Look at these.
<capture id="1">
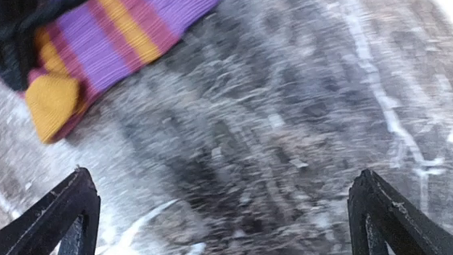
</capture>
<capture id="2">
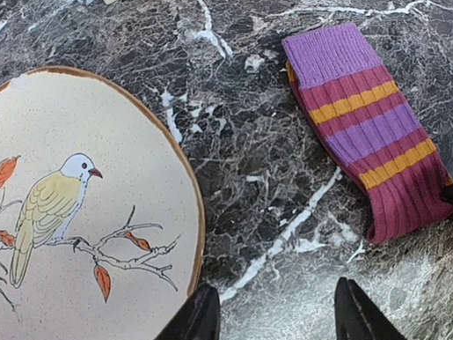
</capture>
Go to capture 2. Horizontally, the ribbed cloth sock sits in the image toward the right.
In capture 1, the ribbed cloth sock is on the left.
